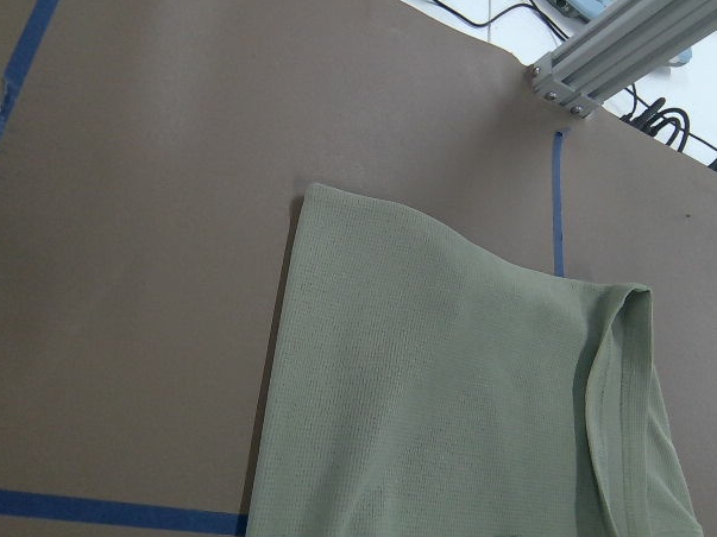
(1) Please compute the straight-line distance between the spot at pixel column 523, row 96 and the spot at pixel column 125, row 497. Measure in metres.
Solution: 0.436 metres
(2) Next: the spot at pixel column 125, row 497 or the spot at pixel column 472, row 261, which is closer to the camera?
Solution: the spot at pixel column 125, row 497
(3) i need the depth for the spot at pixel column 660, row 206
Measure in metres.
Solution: 0.551 metres
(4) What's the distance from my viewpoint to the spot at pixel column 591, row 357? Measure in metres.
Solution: 0.440 metres
